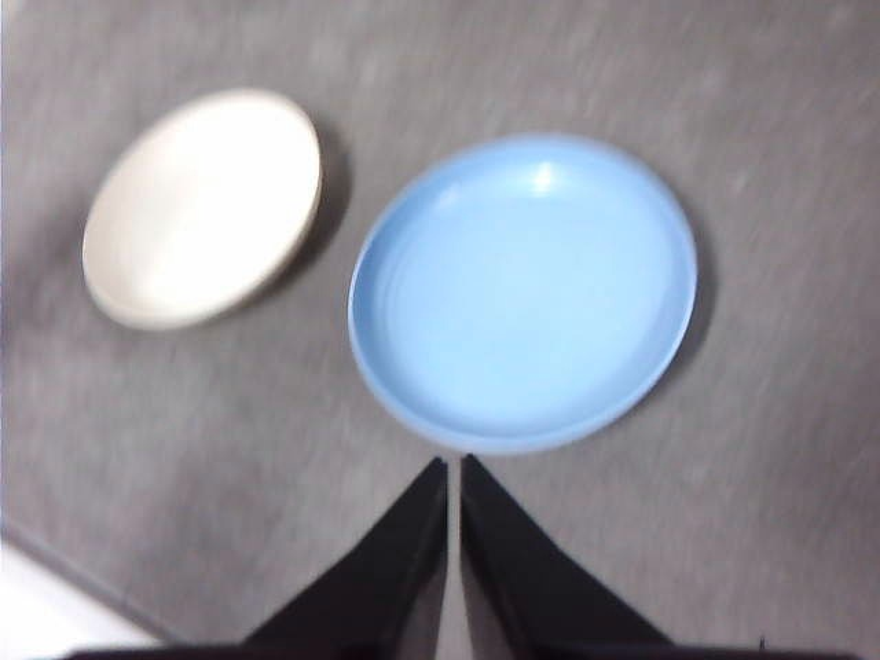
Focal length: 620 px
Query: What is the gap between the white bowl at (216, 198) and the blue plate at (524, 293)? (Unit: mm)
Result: 52
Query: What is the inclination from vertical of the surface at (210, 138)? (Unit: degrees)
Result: 65
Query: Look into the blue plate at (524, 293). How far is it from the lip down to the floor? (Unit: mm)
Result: 21
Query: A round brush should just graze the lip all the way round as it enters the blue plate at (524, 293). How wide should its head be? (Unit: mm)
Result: 190
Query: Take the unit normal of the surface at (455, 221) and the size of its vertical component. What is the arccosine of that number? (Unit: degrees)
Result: 5
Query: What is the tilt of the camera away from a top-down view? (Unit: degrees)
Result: 30
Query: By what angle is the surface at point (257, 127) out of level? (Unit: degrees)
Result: 30
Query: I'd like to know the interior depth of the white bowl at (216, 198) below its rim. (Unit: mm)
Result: 21
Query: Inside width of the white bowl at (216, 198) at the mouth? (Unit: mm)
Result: 185
